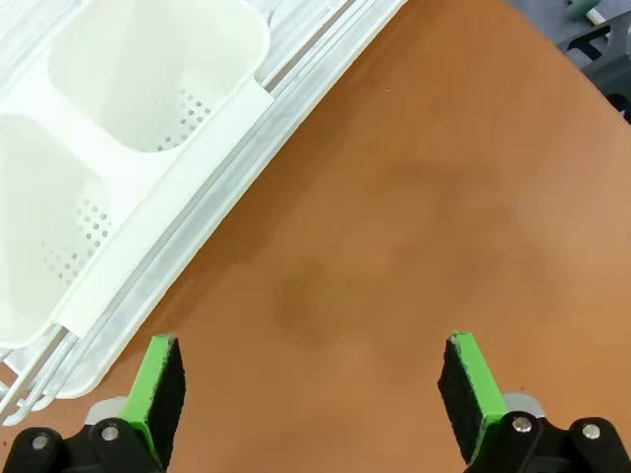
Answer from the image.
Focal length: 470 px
(1) If I drew a straight line from the point at (x=553, y=471) to the point at (x=168, y=270), how long would it be? Measure in centimeters. Round it. Digits only.
Solution: 23
(2) is the point at (x=618, y=472) behind the point at (x=168, y=270) depth-wise
Yes or no?
Solution: no
(3) How far away does the point at (x=138, y=331) sit from the point where this was shot? Measure in centimeters. Round it. Digits only.
Solution: 29
